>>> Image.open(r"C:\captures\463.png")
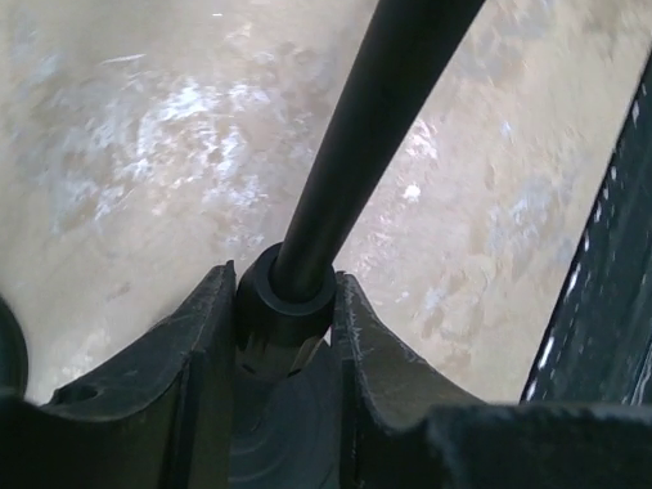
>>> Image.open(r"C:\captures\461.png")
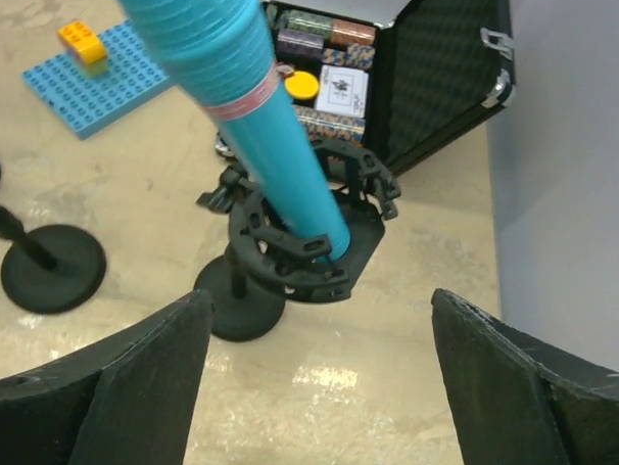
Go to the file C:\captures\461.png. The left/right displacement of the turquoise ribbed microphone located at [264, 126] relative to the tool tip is 2.3 cm to the left.
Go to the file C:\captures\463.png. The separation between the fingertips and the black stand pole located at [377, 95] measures 8.1 cm.
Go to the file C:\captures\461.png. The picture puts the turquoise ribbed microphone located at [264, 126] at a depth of 18.6 cm.
